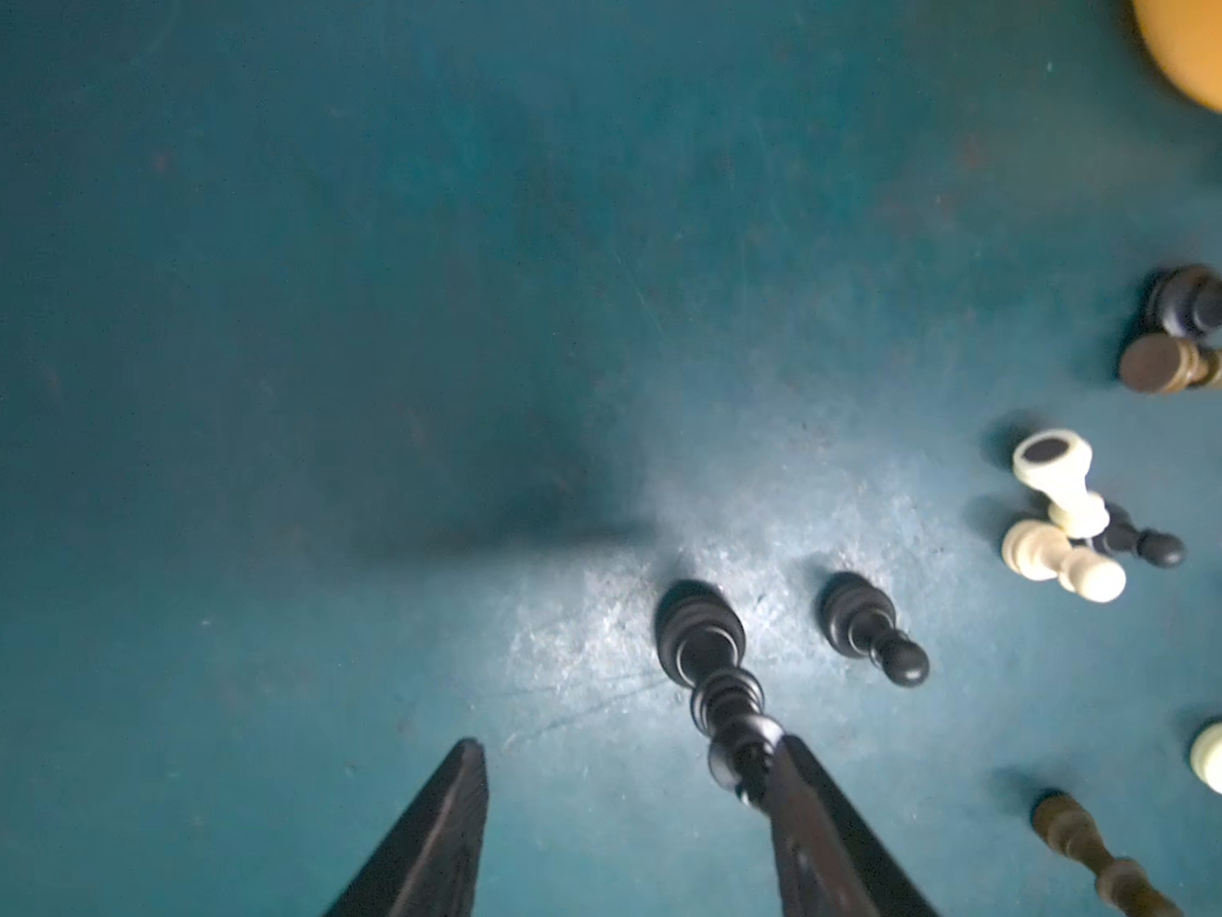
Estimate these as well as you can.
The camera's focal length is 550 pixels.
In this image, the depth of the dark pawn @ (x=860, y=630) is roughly 15.0 cm.
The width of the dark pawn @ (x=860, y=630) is 1.7 cm.
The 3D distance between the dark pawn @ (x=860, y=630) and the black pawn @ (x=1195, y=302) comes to 12.0 cm.
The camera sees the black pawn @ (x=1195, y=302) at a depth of 14.4 cm.
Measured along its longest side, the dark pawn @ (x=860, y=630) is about 3.3 cm.
